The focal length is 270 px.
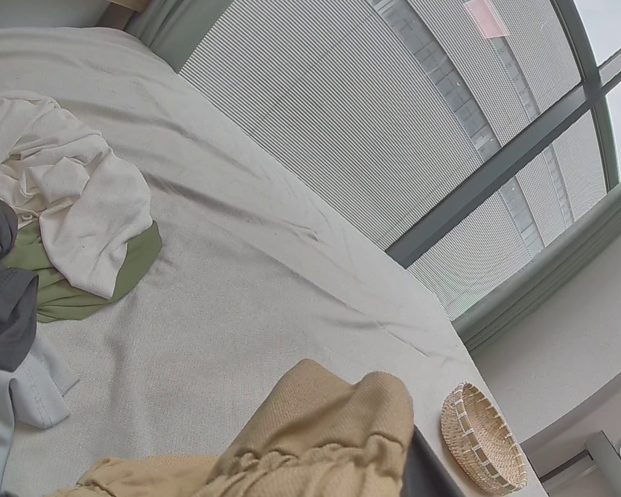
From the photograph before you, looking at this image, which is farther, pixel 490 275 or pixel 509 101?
pixel 490 275

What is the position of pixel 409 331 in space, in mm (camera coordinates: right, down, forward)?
(283, 243, 738)

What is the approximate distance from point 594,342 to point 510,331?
60.7cm

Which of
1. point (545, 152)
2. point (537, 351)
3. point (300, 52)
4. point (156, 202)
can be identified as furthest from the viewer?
point (537, 351)

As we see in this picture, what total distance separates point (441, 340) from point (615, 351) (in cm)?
138.2

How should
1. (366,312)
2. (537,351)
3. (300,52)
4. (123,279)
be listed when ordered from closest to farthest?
(123,279), (366,312), (300,52), (537,351)

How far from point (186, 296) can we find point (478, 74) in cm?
143.7

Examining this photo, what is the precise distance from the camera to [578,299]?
1282 millimetres

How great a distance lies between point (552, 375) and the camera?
46.69 inches

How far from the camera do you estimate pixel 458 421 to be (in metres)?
0.391

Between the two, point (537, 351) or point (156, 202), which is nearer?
point (156, 202)

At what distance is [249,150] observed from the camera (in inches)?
34.58

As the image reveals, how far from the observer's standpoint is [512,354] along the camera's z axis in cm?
147.5

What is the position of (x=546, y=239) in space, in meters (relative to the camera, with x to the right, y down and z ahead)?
(1.518, -0.097, 1.372)

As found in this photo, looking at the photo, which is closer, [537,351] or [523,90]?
[523,90]

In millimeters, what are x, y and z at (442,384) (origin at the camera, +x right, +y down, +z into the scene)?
(342, 367, 619)

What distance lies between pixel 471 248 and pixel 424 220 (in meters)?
0.343

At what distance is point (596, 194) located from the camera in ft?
4.000

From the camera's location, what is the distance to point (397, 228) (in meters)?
1.421

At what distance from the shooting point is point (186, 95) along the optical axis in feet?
2.616

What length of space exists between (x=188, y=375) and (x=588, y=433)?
8.586 ft

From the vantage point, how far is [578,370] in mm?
1071

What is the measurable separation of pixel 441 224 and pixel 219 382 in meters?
1.303
